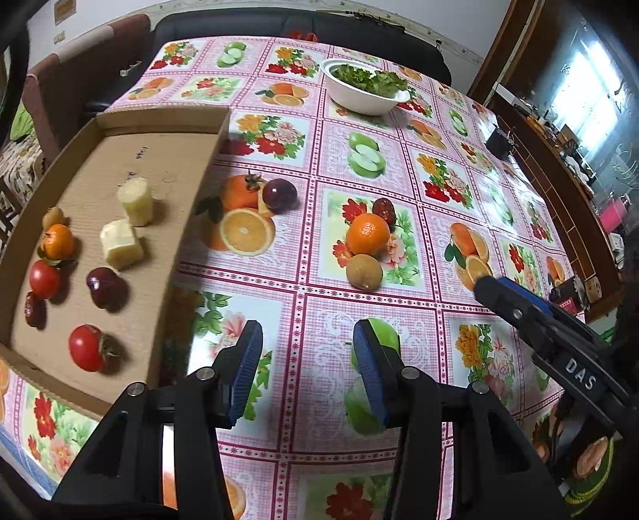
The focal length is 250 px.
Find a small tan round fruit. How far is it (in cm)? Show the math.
Pixel: (364, 273)
Edge pixels: (360, 288), (368, 255)
Size in pixels = √((368 − 360)² + (288 − 255)²) = 34 px
Actual size ≈ 2.5 cm
Distance = focal length × actual size ÷ size in pixels = 250 × 2.5 ÷ 34 = 18.4 cm
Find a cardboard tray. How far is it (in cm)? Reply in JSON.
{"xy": [169, 145], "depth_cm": 22.6}
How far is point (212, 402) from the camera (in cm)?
6.6
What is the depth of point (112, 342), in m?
0.128
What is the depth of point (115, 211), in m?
0.175
